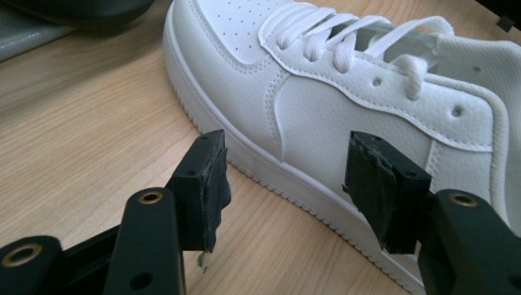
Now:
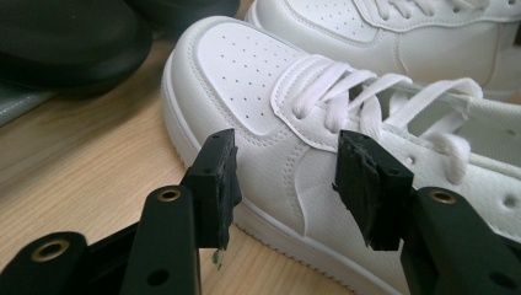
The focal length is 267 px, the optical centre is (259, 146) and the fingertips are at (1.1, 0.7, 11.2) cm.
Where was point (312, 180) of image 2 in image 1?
[291, 105]
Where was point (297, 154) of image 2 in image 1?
[278, 80]
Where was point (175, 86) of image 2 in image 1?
[175, 24]
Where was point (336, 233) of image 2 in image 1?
[311, 157]
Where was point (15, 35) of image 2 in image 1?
out of view
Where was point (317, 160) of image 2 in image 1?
[296, 86]
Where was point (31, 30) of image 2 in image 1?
out of view
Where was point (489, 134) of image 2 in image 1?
[457, 71]
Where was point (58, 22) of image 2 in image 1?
out of view
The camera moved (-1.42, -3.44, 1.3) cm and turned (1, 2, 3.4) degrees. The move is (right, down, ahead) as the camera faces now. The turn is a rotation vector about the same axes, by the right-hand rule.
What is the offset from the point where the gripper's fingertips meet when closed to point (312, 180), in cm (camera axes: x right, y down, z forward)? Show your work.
Same point in image 1: (291, 105)
Lens distortion: small
Without the rotation = (291, 105) rotated by (-1, -2, -3.4) degrees = (279, 108)
Shift in y = 108 - 180 = -72 px
Pixels from centre = 108 - 146 = -38 px
Depth = (focal length · move down - pixels from centre · move ahead) / shift = (267 · (-3.44) - (-38) · 1.3) / (-72) = (-918.48 - (-49.4)) / (-72) = -869.08 / (-72) = 12.1 cm
Right of the camera = (x - centre x) · depth / focal length = (312 - 259) · 12.1 / 267 = 2.4 cm
Down from the camera = (y - centre y) · depth / focal length = (180 - 146) · 12.1 / 267 = 1.5 cm
Offset = (right, down, depth) - fingertips = (2.4, 1.5, 12.1) - (1.1, 0.7, 11.2) = (1.3, 0.8, 0.9) cm
Is that point where the fingertips would close? maybe
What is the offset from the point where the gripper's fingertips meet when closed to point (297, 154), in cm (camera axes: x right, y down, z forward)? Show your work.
Same point in image 1: (278, 80)
Lens distortion: small
Without the rotation = (278, 80) rotated by (-1, -2, -3.4) degrees = (265, 84)
Shift in y = 84 - 154 = -70 px
Pixels from centre = 84 - 146 = -62 px
Depth = (focal length · move down - pixels from centre · move ahead) / shift = (267 · (-3.44) - (-62) · 1.3) / (-70) = (-918.48 - (-80.6)) / (-70) = -837.88 / (-70) = 12.0 cm
Right of the camera = (x - centre x) · depth / focal length = (297 - 259) · 12.0 / 267 = 1.7 cm
Down from the camera = (y - centre y) · depth / focal length = (154 - 146) · 12.0 / 267 = 0.4 cm
Offset = (right, down, depth) - fingertips = (1.7, 0.4, 12.0) - (1.1, 0.7, 11.2) = (0.6, -0.3, 0.8) cm
Is that point where the fingertips would close? maybe
